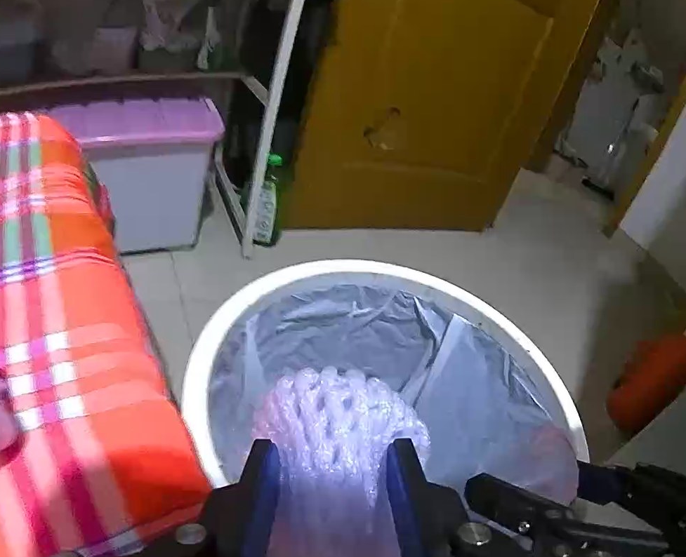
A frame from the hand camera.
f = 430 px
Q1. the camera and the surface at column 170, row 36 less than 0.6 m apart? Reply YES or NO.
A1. NO.

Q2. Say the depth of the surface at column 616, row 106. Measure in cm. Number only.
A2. 258.1

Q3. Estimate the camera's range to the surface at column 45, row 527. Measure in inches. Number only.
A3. 3.4

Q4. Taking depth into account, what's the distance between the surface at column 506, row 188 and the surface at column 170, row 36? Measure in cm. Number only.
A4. 118.0

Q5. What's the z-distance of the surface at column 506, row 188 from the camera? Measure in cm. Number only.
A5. 145.6

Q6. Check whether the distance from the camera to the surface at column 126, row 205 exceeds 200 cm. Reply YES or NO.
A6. NO.

